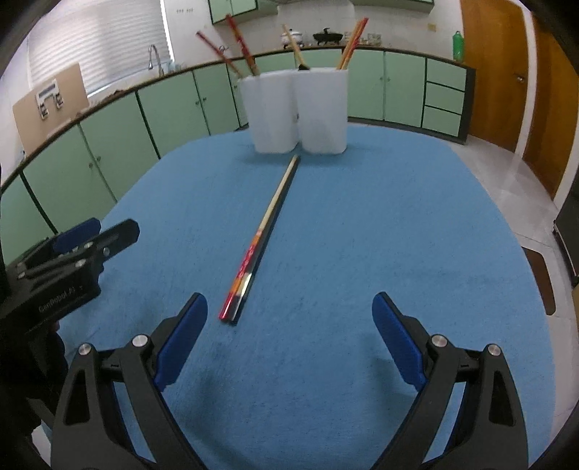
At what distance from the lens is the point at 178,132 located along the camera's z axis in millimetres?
1325

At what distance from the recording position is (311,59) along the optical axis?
155.0 cm

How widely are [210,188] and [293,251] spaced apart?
0.524ft

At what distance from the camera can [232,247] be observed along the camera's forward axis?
0.197 m

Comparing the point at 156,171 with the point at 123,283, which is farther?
the point at 156,171

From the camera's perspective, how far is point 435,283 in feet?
0.473

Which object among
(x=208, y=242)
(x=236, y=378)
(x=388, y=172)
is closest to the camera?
(x=236, y=378)

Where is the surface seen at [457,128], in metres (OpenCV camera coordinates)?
(1.489, -0.966, 1.379)

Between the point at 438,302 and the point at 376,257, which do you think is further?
the point at 376,257

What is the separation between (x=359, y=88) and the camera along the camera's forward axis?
159.5 cm

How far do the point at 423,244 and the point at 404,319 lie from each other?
11.5cm

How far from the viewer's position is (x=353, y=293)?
15.1 centimetres

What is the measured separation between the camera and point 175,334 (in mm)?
77

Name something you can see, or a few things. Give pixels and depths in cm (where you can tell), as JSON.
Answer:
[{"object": "blue mat", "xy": [380, 224], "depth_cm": 19.5}, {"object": "brown stool", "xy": [539, 275]}]

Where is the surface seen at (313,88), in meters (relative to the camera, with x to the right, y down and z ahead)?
(0.030, -0.186, 0.232)

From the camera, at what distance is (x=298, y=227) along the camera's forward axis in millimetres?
205

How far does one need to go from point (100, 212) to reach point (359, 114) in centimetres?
220.8

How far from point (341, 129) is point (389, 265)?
0.205 metres
